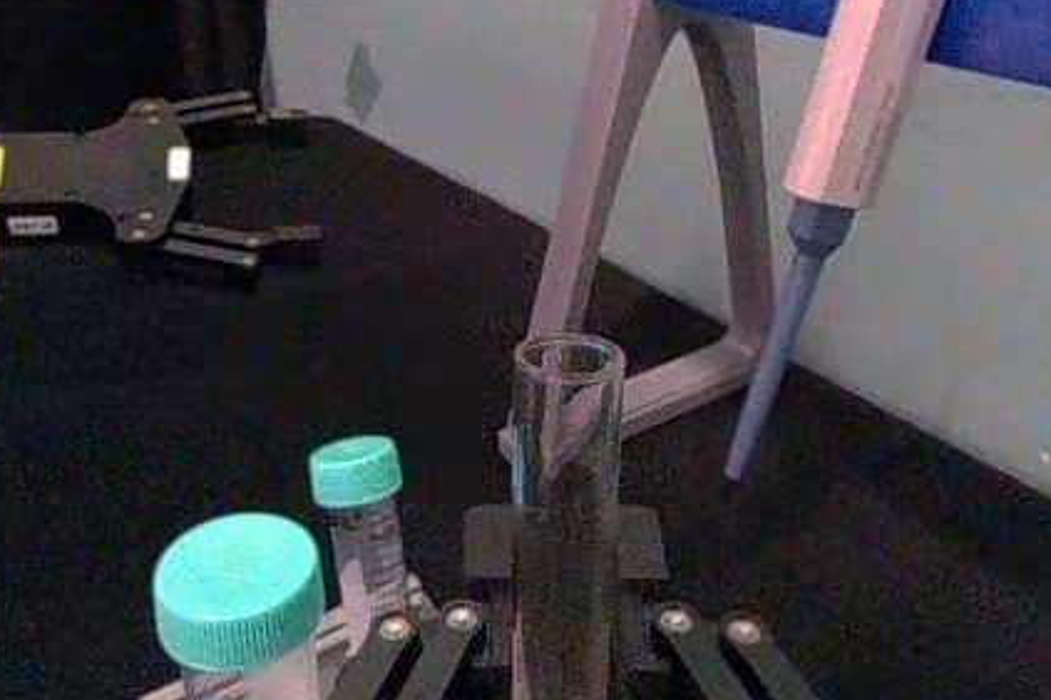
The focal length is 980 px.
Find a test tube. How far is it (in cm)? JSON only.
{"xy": [552, 534], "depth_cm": 14.2}
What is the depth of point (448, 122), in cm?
77.1
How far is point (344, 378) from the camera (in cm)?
51.0
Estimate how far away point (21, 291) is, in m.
0.607
